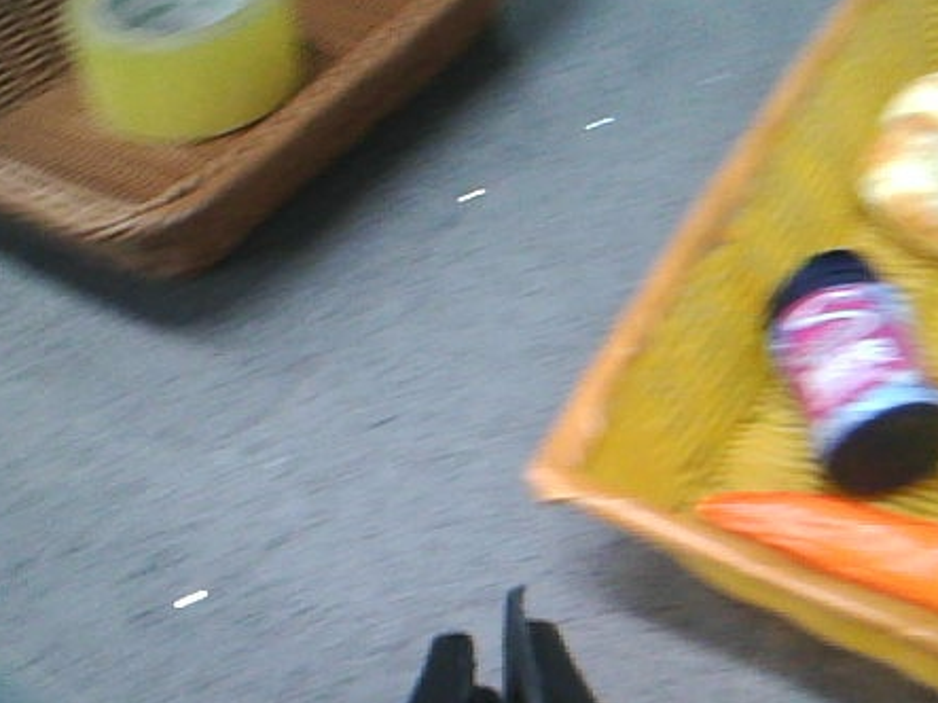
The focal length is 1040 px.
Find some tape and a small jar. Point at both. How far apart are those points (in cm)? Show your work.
Tape: at (185, 34), depth ≈ 50.3 cm
Small jar: at (839, 327), depth ≈ 36.2 cm
Gap across the image ≈ 30.6 cm
Depth gap = 50.3 − 36.2 = 14.1 cm
Straight-line distance = √(gap across the image² + depth gap²) = √(30.6² + 14.1²) = 33.7 cm
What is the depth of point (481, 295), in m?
0.466
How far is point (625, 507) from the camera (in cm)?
29.6
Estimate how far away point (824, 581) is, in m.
0.281
